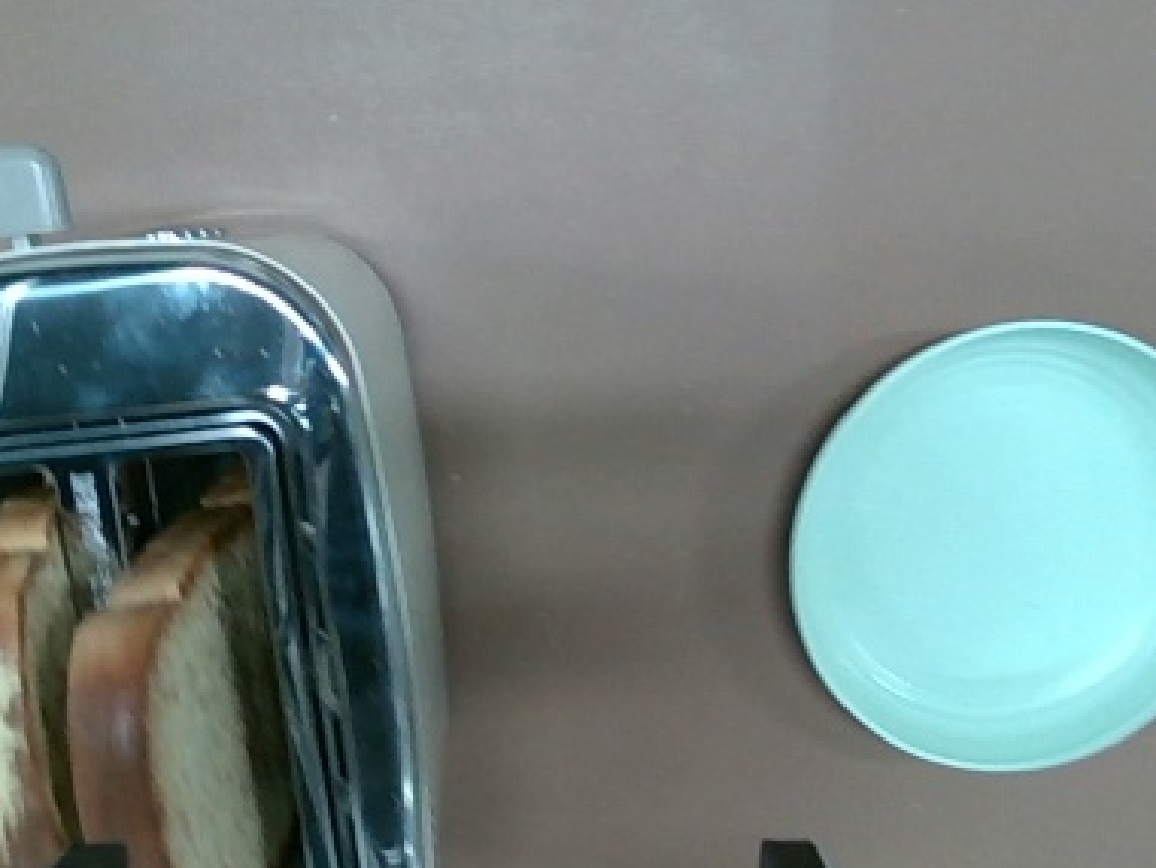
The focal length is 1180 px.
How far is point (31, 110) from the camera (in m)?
0.47
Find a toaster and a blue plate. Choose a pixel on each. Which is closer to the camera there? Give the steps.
Toaster: pixel (128, 371), depth ≈ 30.4 cm
Blue plate: pixel (1027, 511), depth ≈ 50.9 cm
Compare the depths: 30.4 < 50.9
Closer: toaster
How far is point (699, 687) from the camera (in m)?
0.53
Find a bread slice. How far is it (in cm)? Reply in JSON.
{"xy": [183, 775], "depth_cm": 29.4}
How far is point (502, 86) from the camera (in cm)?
47.2
